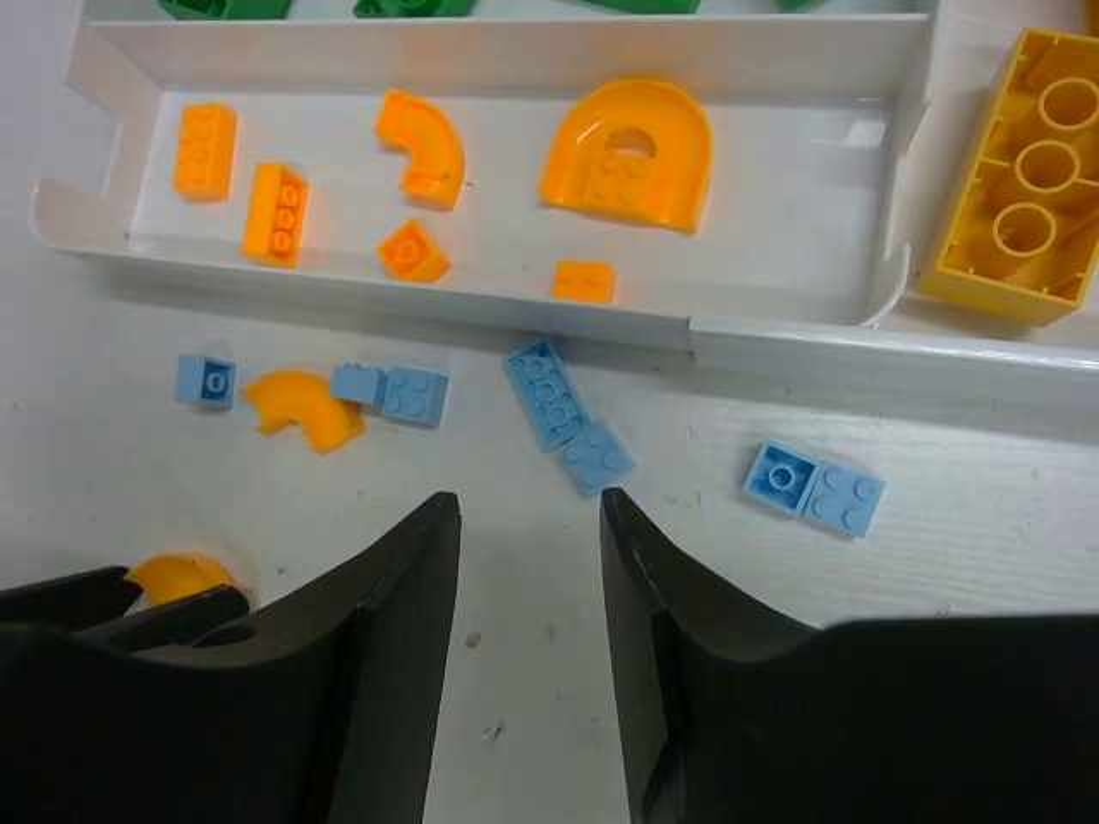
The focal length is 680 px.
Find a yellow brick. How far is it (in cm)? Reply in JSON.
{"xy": [208, 127], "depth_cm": 23.6}
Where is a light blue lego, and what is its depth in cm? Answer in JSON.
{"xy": [536, 369], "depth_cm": 20.7}
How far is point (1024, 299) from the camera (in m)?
0.157
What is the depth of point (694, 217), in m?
0.192
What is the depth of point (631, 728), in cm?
9.2
